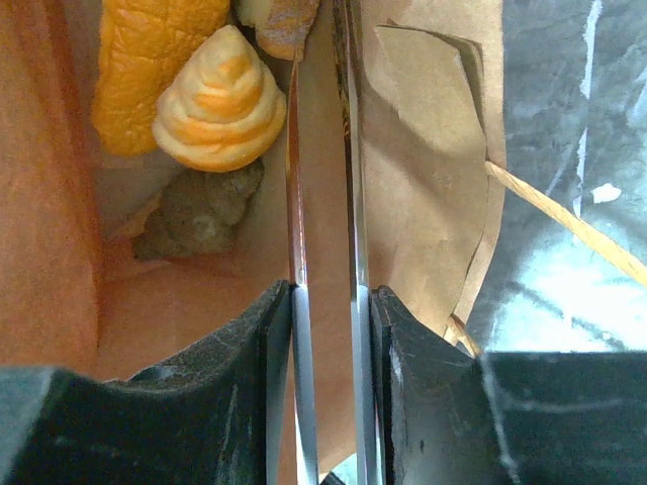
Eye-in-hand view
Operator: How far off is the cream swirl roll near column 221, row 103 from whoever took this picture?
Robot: 23.1 centimetres
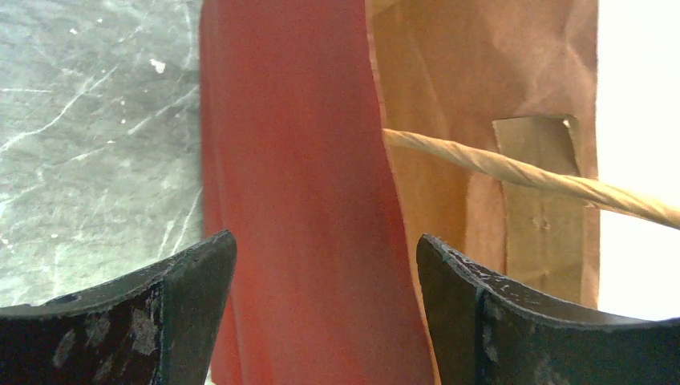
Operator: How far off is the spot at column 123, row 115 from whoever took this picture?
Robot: 29.5 centimetres
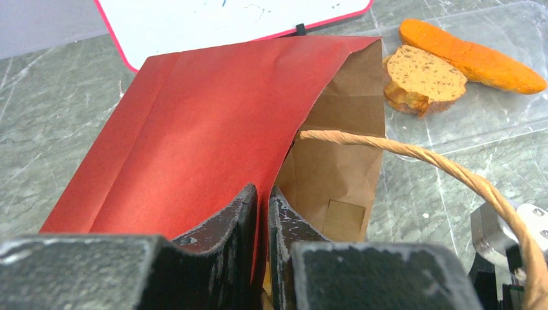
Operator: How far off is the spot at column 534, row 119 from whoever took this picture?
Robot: 41.8 centimetres
